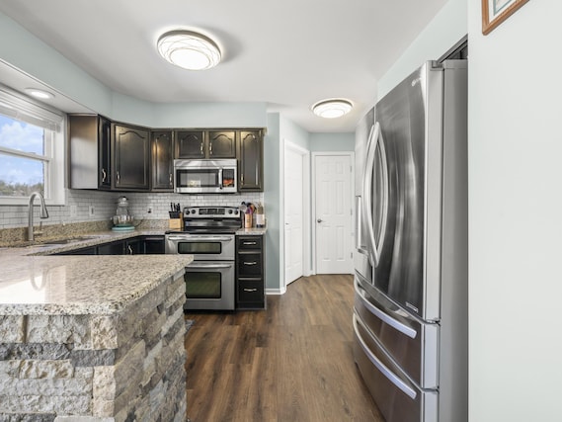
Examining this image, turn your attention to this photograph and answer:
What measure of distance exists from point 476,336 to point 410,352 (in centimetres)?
32

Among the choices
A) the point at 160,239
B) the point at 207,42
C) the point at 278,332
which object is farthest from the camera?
the point at 160,239

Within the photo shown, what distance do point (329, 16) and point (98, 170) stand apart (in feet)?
8.78

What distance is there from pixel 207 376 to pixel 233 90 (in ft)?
8.94

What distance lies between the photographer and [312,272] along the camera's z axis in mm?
4729

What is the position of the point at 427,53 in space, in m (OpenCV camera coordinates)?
(1.06, -1.14, 1.98)

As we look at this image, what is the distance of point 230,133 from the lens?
3.38 meters

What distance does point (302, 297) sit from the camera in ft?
11.8

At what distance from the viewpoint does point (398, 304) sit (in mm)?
1352

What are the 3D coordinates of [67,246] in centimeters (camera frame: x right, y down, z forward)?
(-163, 27, 203)

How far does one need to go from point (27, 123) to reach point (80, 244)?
1.36 meters

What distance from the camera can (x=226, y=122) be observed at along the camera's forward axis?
3342 millimetres

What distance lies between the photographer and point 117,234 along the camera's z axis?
2.79m

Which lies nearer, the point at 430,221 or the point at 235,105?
the point at 430,221

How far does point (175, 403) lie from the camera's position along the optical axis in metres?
1.11

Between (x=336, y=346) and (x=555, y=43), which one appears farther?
(x=336, y=346)

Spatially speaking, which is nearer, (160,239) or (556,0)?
(556,0)

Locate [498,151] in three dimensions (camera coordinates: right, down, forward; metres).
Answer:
(0.73, -0.20, 0.92)

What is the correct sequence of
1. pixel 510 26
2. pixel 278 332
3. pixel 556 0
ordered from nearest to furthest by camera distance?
pixel 556 0 → pixel 510 26 → pixel 278 332

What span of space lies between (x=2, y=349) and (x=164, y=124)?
3.12 meters

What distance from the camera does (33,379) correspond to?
71cm

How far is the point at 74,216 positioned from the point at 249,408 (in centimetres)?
271

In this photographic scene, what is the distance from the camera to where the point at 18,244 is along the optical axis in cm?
207
